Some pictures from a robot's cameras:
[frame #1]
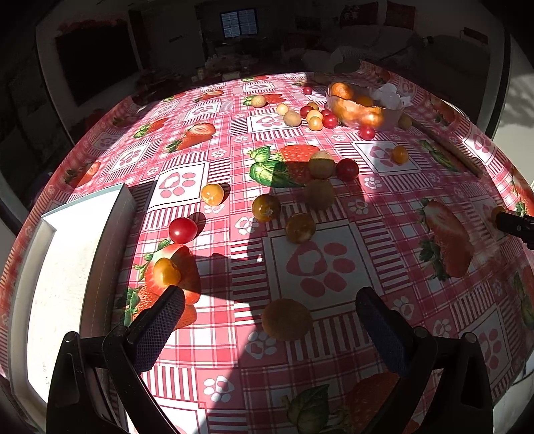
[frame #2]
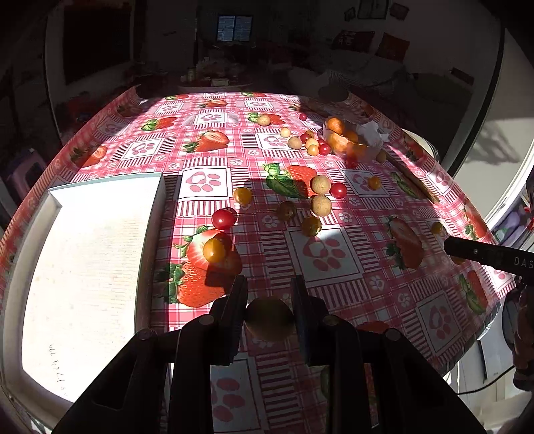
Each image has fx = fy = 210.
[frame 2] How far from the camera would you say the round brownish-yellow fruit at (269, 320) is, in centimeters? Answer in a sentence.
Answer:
I'd estimate 10.1 cm.
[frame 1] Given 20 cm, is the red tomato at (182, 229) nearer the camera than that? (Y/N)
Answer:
Y
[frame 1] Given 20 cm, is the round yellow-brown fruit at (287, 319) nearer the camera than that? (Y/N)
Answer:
Y
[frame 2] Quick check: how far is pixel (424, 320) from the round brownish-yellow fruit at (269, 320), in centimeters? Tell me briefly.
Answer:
About 19.1 cm.
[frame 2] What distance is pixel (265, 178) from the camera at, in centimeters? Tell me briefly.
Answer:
Maybe 27.7 cm.
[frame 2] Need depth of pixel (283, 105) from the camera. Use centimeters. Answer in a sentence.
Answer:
That's 51.9 cm.
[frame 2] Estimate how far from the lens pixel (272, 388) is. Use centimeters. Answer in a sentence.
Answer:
Pixel (272, 388) sits about 12.1 cm away.
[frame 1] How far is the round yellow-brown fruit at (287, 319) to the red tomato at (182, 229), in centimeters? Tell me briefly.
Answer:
~10.1 cm
